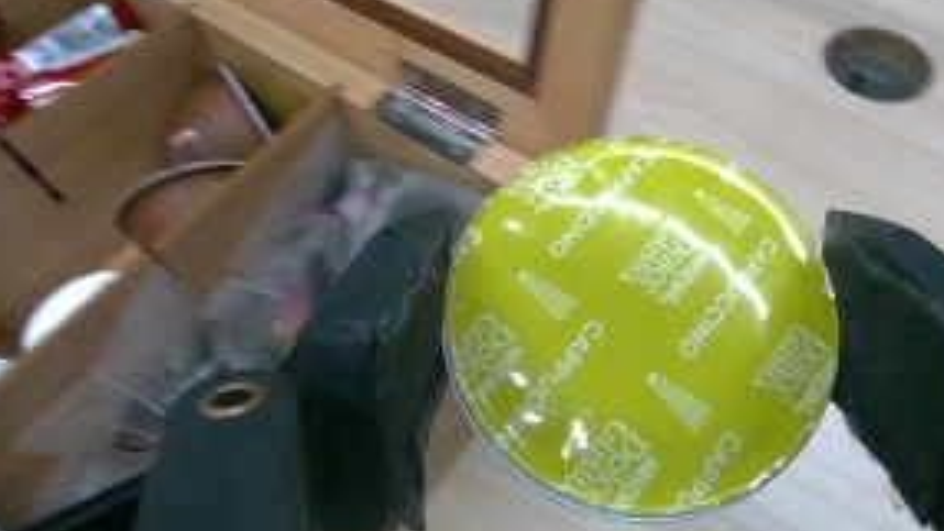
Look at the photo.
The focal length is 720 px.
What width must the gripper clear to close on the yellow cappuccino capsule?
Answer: 46 millimeters
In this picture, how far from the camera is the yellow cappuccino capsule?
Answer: 80 millimeters
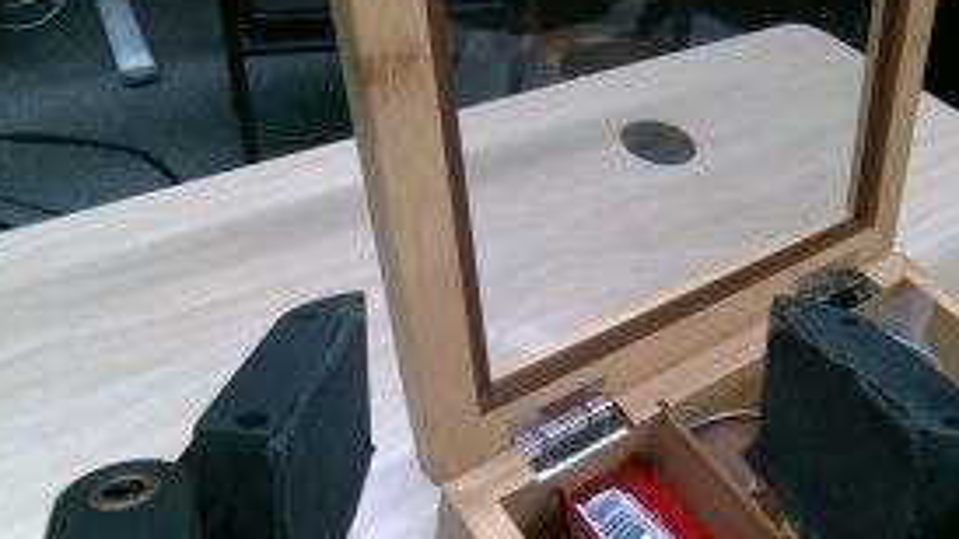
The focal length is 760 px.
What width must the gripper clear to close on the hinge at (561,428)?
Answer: 20 millimeters
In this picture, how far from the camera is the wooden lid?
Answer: 220 millimeters
